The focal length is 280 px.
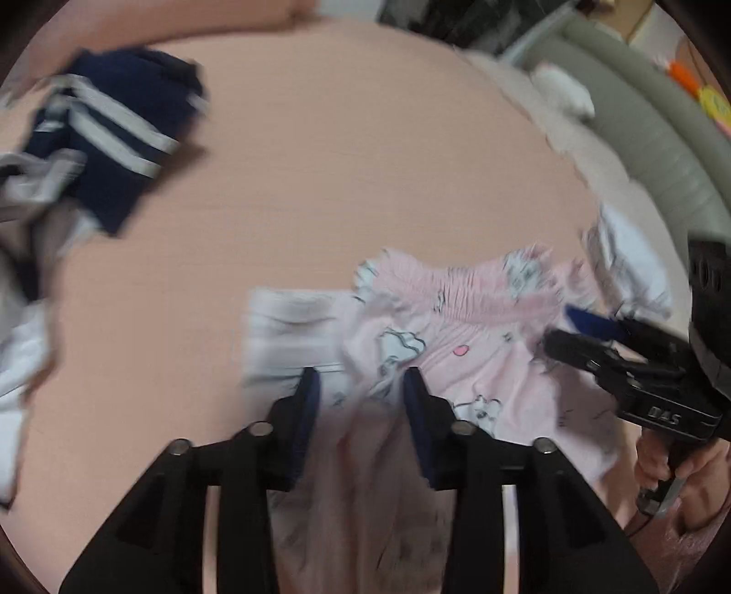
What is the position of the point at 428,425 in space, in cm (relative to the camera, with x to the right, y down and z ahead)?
(2.1, 3.8, 8.0)

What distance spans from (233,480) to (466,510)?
5.5cm

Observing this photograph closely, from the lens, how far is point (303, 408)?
8.7 centimetres

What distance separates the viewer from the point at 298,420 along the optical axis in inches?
3.17

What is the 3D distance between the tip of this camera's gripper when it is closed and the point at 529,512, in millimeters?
96

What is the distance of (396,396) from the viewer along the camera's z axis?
0.115m

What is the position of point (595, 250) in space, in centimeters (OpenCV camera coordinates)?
(25.4, -5.6, 22.1)

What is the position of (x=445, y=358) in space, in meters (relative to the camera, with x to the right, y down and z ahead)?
(0.041, 0.027, 0.129)

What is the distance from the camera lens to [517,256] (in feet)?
0.584

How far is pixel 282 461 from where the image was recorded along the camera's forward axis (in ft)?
0.217

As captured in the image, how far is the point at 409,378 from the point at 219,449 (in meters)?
0.075

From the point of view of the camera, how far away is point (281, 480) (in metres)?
0.063

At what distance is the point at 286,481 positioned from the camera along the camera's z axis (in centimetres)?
6.3

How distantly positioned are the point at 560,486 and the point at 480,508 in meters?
0.026

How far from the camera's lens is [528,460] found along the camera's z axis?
2.39 inches

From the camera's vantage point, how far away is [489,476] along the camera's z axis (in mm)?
54

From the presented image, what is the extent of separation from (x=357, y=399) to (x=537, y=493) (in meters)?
0.080

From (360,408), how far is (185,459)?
73mm
